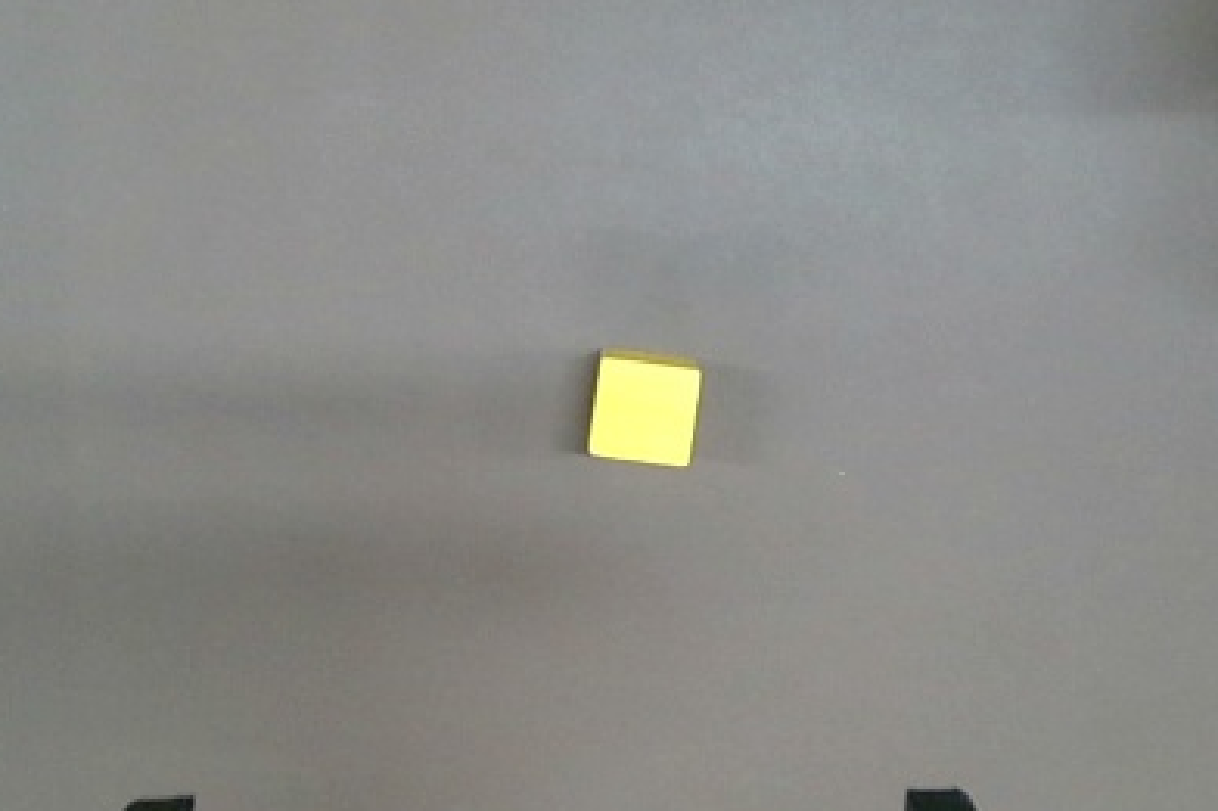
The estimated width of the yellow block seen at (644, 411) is 5.5cm.
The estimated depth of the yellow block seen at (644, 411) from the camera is 59.0cm.
